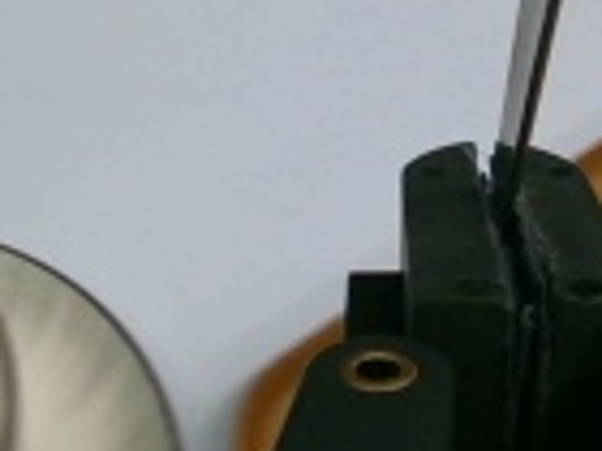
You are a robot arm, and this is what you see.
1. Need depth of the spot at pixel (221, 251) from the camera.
Approximately 31.6 centimeters
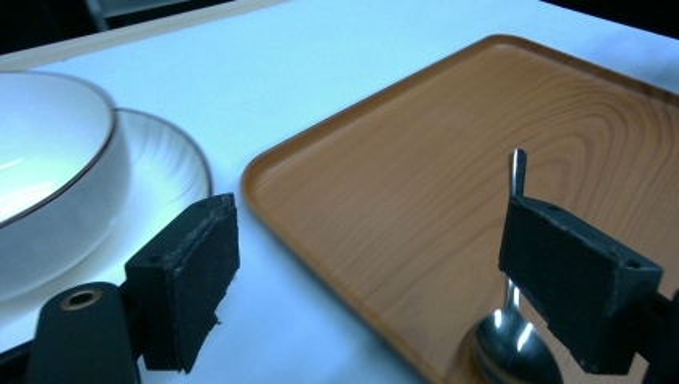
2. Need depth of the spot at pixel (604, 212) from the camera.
Approximately 23.1 centimeters
